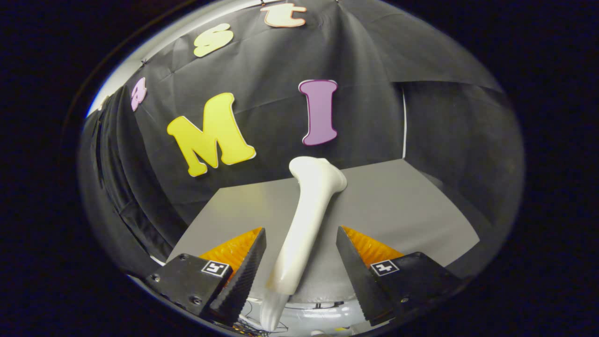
Point (292, 153) has a depth from the camera of 57 cm.
Comparing the grey bench at (402, 206) and point (287, 164), the smaller distance from the camera belongs to the grey bench at (402, 206).
Point (202, 169) has a depth from the camera of 55 cm.
From the lens, point (245, 94) is about 44 cm away.
